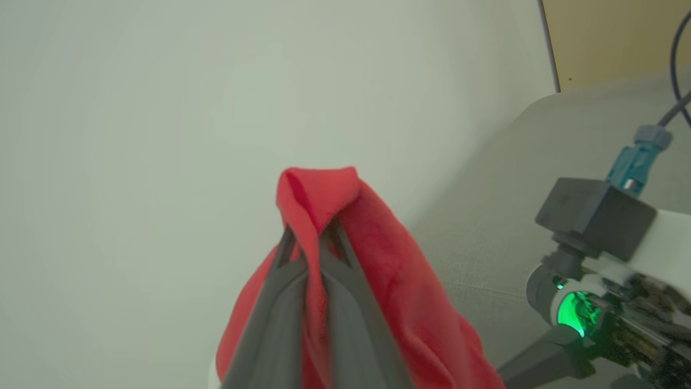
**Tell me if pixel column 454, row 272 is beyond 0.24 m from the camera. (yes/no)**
Yes

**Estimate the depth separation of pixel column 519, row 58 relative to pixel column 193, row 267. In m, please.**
Approximately 0.682 m

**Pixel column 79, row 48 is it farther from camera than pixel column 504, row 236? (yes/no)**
No

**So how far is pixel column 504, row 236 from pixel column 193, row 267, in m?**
Approximately 0.513 m

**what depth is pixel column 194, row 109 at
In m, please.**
Approximately 0.483 m

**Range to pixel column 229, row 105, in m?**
Approximately 0.522 m

